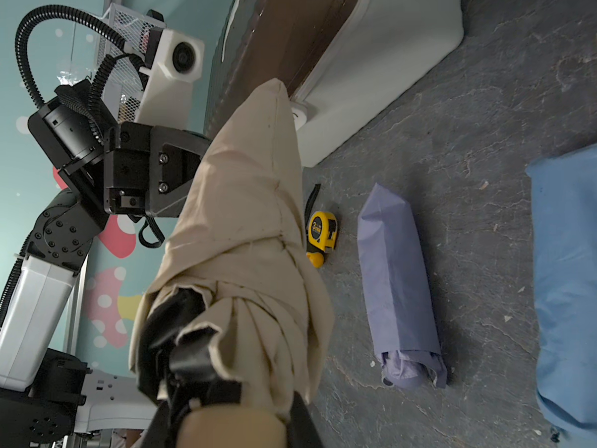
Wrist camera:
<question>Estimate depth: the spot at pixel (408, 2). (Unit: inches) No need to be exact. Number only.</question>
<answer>15</answer>
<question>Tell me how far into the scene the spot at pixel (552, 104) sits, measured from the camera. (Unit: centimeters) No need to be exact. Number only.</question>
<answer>33</answer>
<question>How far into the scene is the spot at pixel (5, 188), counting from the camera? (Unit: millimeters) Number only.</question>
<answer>559</answer>
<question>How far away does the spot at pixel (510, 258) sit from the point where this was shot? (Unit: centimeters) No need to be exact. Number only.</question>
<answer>33</answer>
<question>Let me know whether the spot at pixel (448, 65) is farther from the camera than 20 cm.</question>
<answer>Yep</answer>
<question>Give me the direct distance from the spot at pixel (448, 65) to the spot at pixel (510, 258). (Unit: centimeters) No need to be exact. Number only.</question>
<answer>22</answer>
